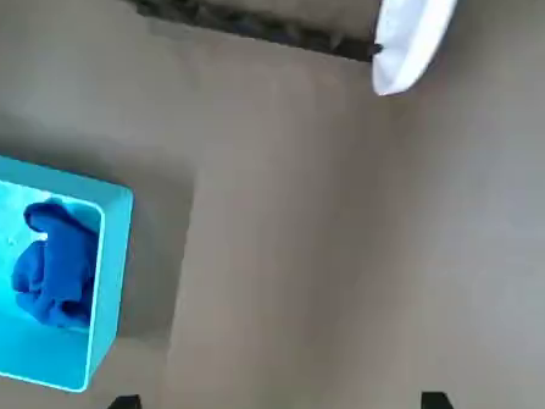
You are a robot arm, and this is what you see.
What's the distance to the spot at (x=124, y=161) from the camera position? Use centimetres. 58.8 cm
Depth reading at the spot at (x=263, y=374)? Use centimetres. 64.8 cm
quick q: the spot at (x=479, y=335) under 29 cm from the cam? no
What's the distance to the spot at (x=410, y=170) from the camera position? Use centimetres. 54.7 cm
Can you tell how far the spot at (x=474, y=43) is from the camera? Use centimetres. 50.2 cm
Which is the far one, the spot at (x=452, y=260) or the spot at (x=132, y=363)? the spot at (x=132, y=363)
